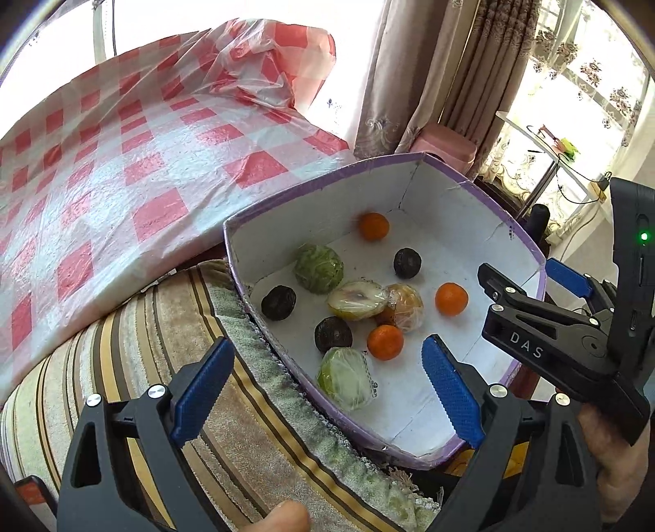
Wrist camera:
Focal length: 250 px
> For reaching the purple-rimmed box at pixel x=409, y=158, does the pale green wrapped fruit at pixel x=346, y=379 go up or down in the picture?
Up.
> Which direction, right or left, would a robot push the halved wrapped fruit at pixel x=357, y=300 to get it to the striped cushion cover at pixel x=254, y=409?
Left.
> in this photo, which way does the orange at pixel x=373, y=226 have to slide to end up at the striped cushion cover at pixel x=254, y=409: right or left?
Left.
